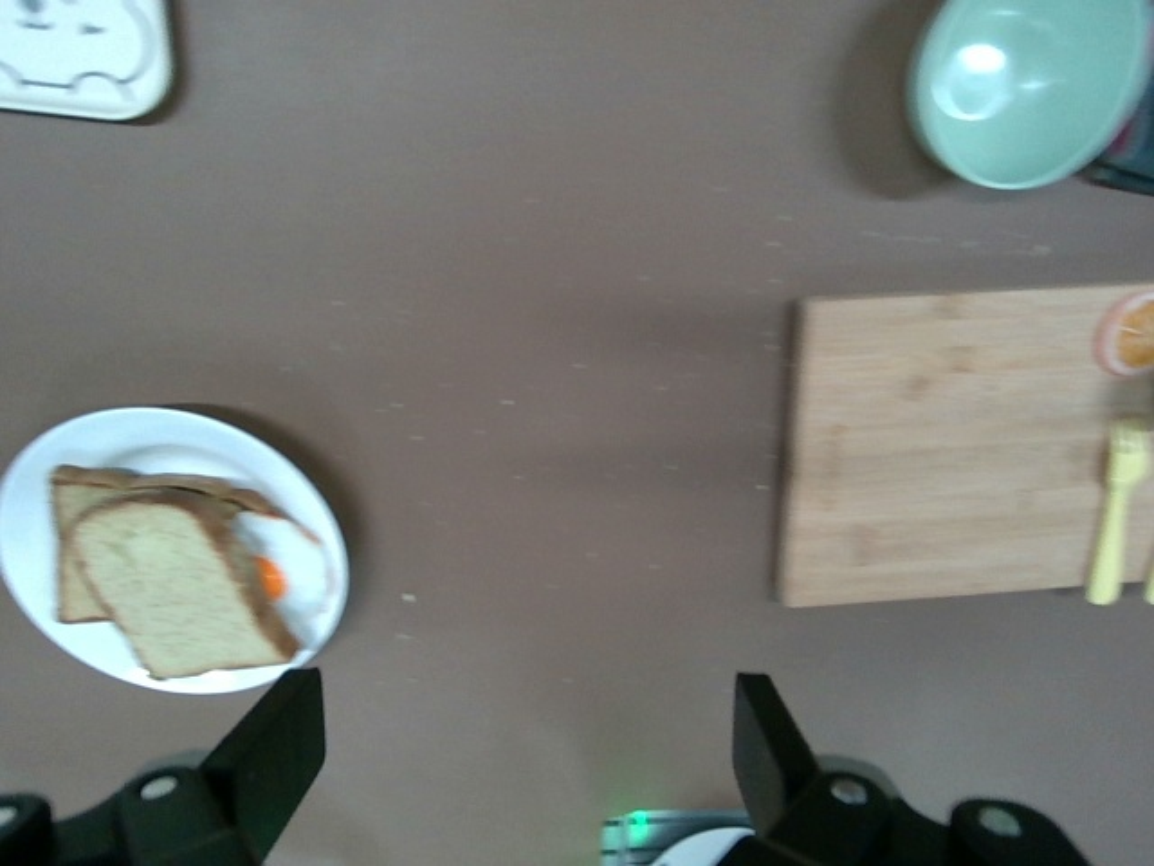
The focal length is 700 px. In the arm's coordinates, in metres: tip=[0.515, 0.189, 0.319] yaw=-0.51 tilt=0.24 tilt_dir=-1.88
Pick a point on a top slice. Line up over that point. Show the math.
Top slice: at (172, 585)
Going straight down, the gripper lands at: (535, 360)
Error right in the picture ≈ -0.241 m
Error up in the picture ≈ -0.132 m
Picture right, in the arm's axes = (cos(yaw), sin(yaw)) = (cos(-0.51), sin(-0.51)) = (0.873, -0.488)
Picture up, in the arm's axes = (-sin(yaw), cos(yaw)) = (0.488, 0.873)
Move = error right · picture right + error up · picture up = -0.241 · (0.873, -0.488) + (-0.132) · (0.488, 0.873) = (-0.275, 0.002) m
Target = tip + move = (0.515, 0.189) + (-0.275, 0.002) = (0.240, 0.191) m
Distance to move = √((-0.275)² + 0.002²) = 0.275 m
Lined up before the move (within 0.02 m)? 0.275 ≥ 0.02, so no
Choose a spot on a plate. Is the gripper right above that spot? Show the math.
Plate: at (183, 439)
Going straight down, the gripper lands at: (535, 360)
Error right in the picture ≈ -0.231 m
Error up in the picture ≈ -0.042 m
Picture right, in the arm's axes = (cos(yaw), sin(yaw)) = (cos(-0.51), sin(-0.51)) = (0.873, -0.488)
Picture up, in the arm's axes = (-sin(yaw), cos(yaw)) = (0.488, 0.873)
Move = error right · picture right + error up · picture up = -0.231 · (0.873, -0.488) + (-0.042) · (0.488, 0.873) = (-0.222, 0.076) m
Target = tip + move = (0.515, 0.189) + (-0.222, 0.076) = (0.293, 0.265) m
Distance to move = √((-0.222)² + 0.076²) = 0.235 m
Lined up (within 0.02 m)? 0.235 ≥ 0.02, so no
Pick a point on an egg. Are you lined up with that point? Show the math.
Egg: at (276, 574)
Going straight down, the gripper lands at: (535, 360)
Error right in the picture ≈ -0.180 m
Error up in the picture ≈ -0.136 m
Picture right, in the arm's axes = (cos(yaw), sin(yaw)) = (cos(-0.51), sin(-0.51)) = (0.873, -0.488)
Picture up, in the arm's axes = (-sin(yaw), cos(yaw)) = (0.488, 0.873)
Move = error right · picture right + error up · picture up = -0.180 · (0.873, -0.488) + (-0.136) · (0.488, 0.873) = (-0.224, -0.031) m
Target = tip + move = (0.515, 0.189) + (-0.224, -0.031) = (0.291, 0.158) m
Distance to move = √((-0.224)² + (-0.031)²) = 0.226 m
Lined up (within 0.02 m)? 0.226 ≥ 0.02, so no
